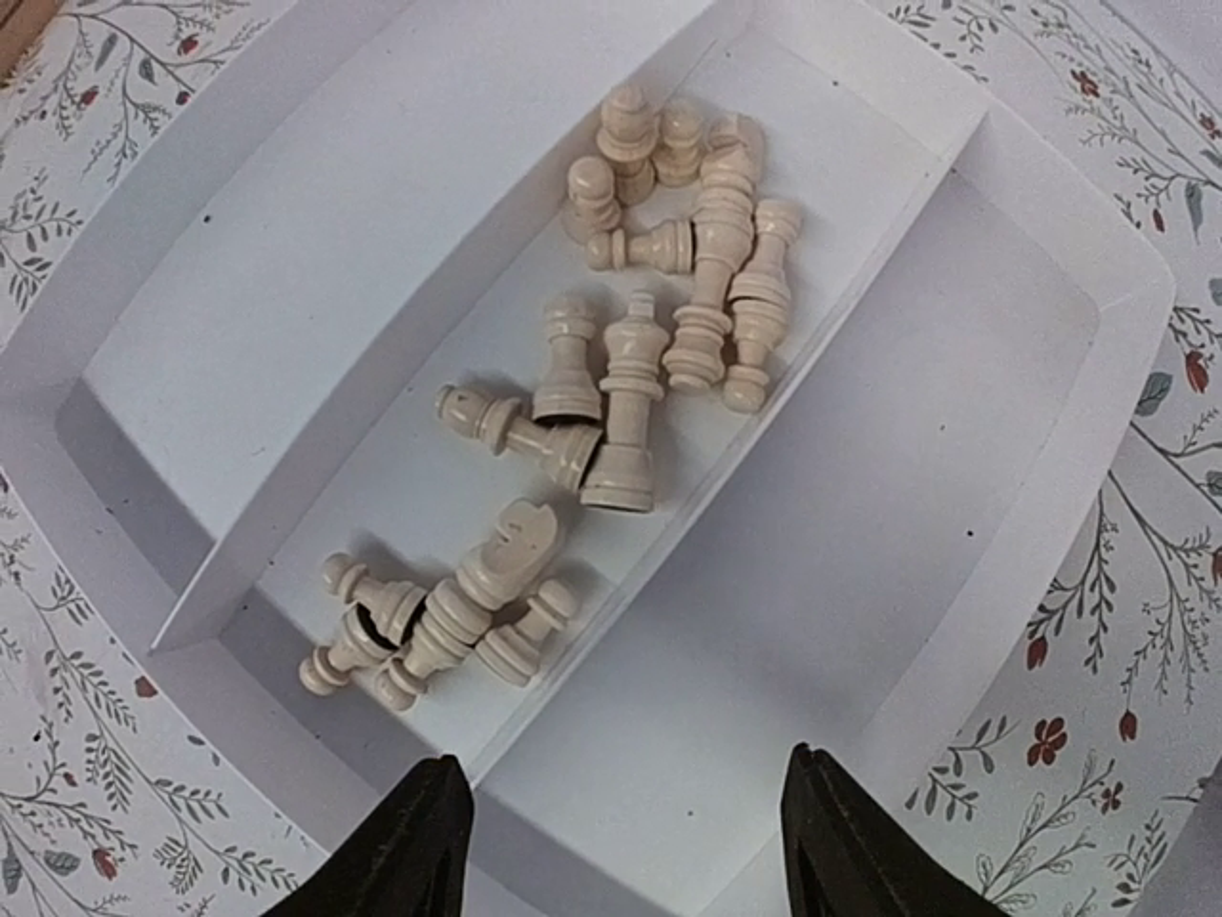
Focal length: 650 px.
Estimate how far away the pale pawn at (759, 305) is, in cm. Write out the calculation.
Physical span: about 1.5 cm
Opposite edges: (730, 302), (789, 309)
Apparent span = sqrt((789 - 730)^2 + (309 - 302)^2) = 59 px
Distance = focal length * physical span / apparent span = 650 * 1.5 / 59 = 16.5 cm
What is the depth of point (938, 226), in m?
0.179
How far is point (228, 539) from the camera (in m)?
0.135
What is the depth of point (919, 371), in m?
0.172
